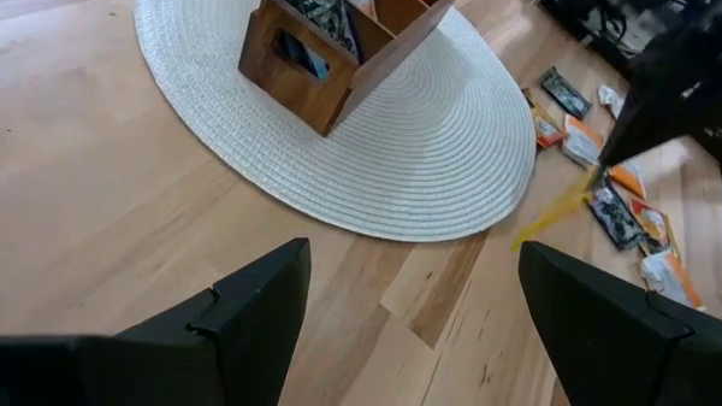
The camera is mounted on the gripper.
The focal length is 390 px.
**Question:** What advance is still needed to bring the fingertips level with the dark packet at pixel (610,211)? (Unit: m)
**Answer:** 0.279

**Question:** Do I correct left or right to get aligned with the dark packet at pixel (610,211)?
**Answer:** right

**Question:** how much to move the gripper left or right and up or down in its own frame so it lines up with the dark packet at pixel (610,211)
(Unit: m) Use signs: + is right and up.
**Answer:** 0.222, -0.101

